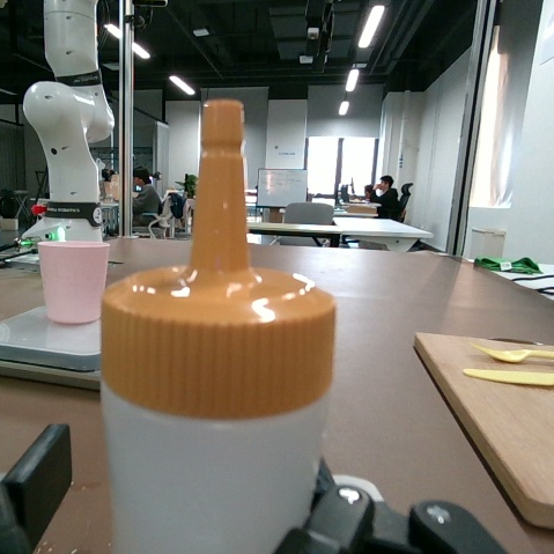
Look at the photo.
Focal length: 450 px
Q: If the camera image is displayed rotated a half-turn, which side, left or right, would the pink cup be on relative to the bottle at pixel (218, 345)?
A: right
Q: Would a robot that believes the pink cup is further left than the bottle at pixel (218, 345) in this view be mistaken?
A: no
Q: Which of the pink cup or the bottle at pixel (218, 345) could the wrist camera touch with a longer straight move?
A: the pink cup
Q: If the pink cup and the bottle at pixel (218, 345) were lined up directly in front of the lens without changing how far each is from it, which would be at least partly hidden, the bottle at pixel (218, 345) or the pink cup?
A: the pink cup
